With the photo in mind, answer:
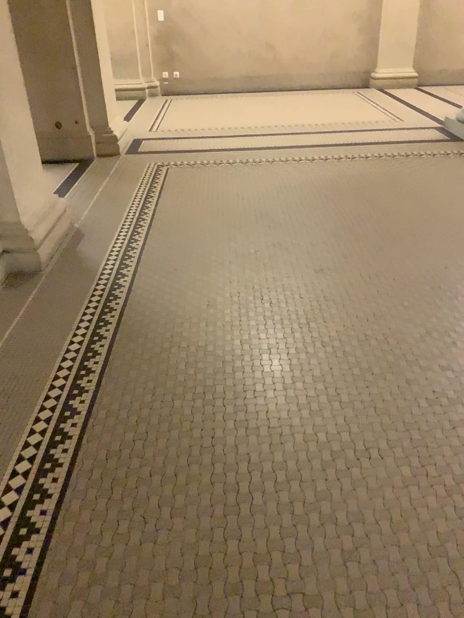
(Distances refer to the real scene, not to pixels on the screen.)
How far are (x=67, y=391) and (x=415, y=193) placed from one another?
2.98 metres

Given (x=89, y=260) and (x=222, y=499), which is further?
(x=89, y=260)

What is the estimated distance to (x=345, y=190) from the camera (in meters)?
3.95

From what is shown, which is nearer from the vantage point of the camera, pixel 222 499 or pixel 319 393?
pixel 222 499

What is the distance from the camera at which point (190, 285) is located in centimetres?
272

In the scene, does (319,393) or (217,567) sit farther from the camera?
(319,393)

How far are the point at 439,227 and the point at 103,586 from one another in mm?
2840

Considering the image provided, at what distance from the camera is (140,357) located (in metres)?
2.18

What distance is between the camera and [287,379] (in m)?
2.02

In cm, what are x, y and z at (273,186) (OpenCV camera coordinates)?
(34, -93, 410)

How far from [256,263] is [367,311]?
0.75 meters

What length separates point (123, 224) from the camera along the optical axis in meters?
3.50

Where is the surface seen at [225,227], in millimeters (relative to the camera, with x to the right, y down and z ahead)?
(-41, -501, 3395)

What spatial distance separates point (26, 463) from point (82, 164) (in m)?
3.85

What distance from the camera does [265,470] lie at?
5.34 ft

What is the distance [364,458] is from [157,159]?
396 centimetres

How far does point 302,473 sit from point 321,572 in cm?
32

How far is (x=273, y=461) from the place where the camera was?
1661mm

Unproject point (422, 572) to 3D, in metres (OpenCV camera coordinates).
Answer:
(0.50, 0.70, 1.33)

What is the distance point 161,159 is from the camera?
16.2ft

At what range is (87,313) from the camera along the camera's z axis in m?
2.50

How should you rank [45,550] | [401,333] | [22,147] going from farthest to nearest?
[22,147], [401,333], [45,550]

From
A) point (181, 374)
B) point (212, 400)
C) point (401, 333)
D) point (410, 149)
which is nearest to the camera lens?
point (212, 400)
